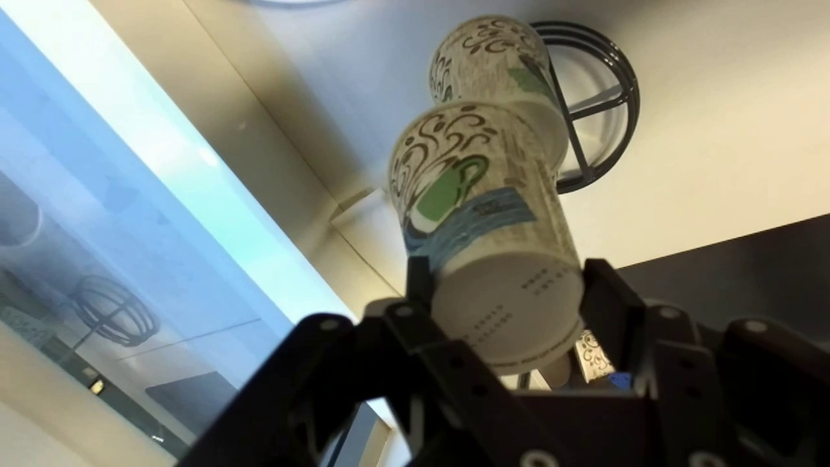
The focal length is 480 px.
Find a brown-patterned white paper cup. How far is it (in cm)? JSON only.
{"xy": [471, 190], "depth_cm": 16.9}
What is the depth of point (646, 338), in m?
0.112
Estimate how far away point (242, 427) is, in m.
0.084
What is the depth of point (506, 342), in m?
0.166
